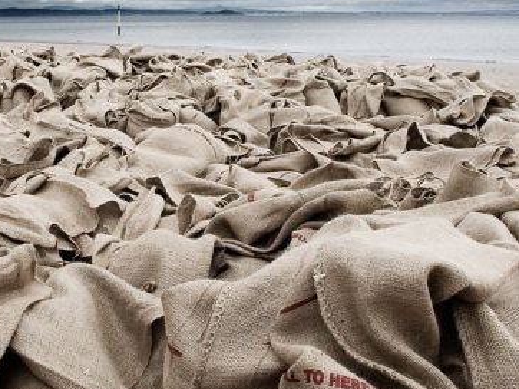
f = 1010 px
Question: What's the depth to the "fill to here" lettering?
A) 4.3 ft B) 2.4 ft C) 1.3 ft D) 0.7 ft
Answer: A) 4.3 ft

